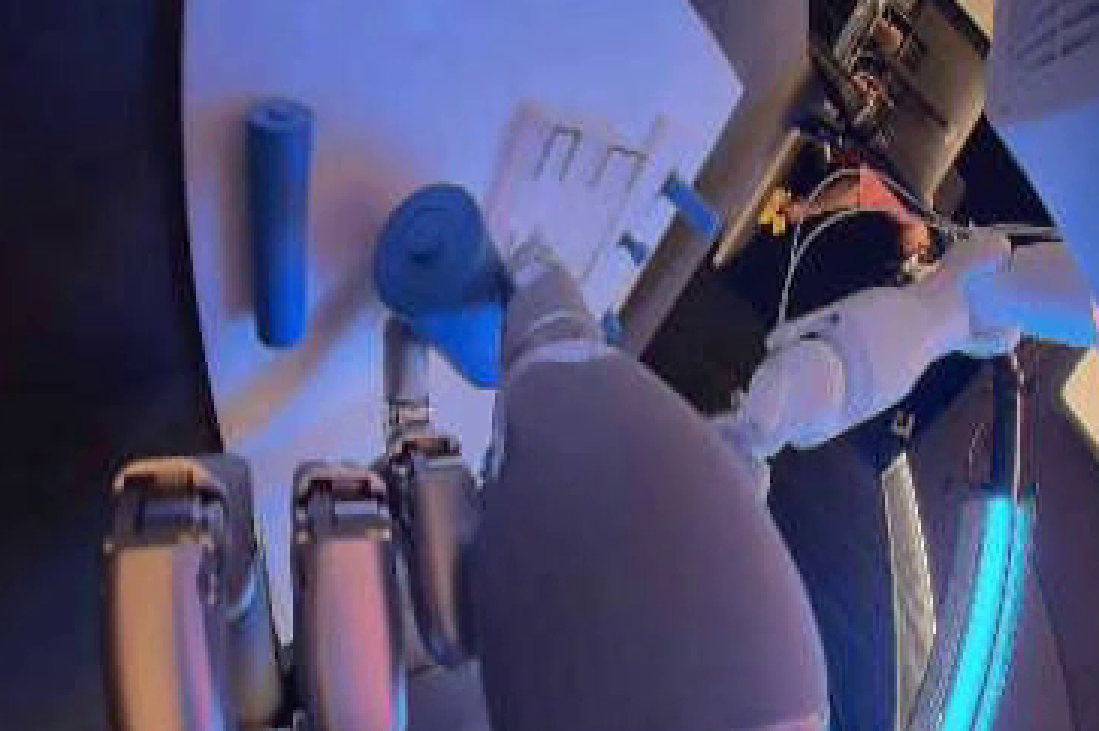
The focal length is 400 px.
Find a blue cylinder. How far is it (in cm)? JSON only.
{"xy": [276, 222], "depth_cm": 7.5}
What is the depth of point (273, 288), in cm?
8.4
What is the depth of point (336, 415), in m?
0.159
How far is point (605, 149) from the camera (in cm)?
15.2
